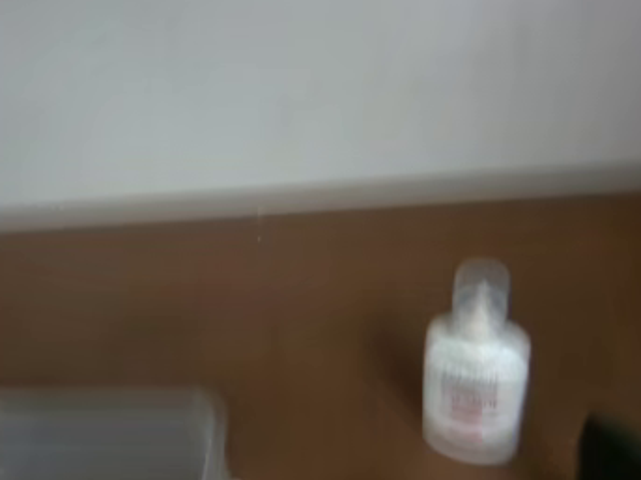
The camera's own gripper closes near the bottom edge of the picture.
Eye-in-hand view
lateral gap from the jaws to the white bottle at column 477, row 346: Right by 144 millimetres.
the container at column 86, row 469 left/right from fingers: Left by 112 millimetres.
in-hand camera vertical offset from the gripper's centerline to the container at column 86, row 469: Down by 269 millimetres.
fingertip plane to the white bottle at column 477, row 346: 236 millimetres.
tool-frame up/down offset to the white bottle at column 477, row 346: Down by 143 millimetres.
